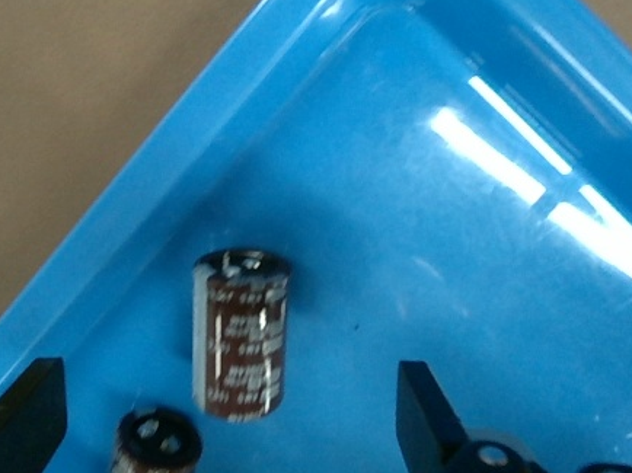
- Robot, is the dark brown capacitor at [241, 284] under 0.02 m from your finger tips? (yes/no)
= No.
